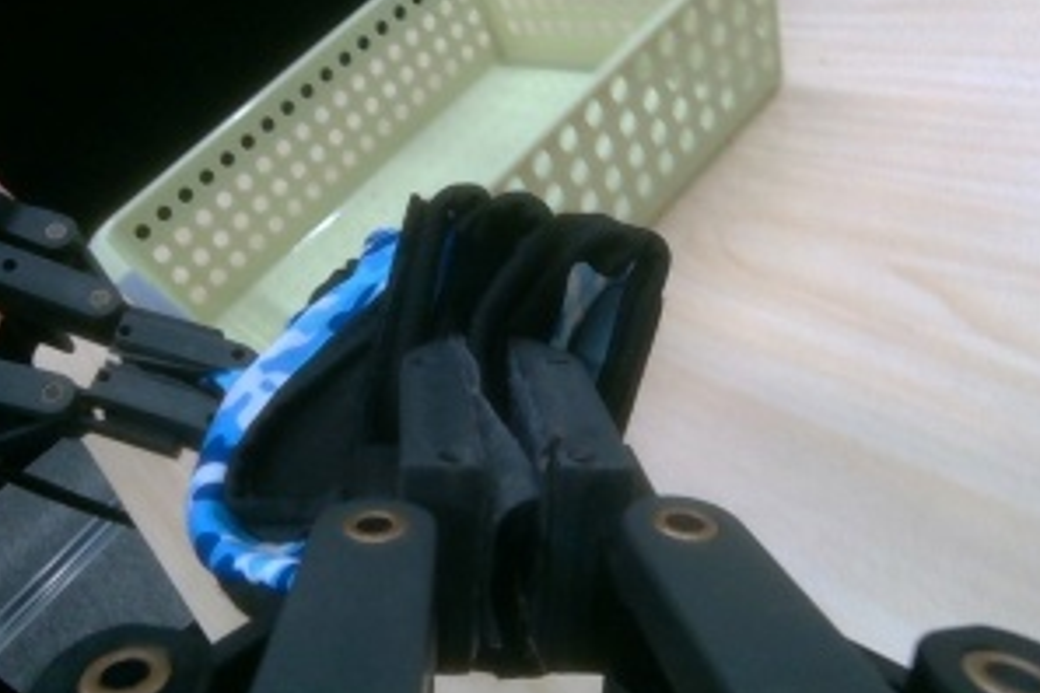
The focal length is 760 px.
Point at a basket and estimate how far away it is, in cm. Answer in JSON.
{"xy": [509, 78], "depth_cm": 47.2}
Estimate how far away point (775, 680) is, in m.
0.052
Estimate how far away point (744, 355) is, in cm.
27.1
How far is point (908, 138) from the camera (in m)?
0.303
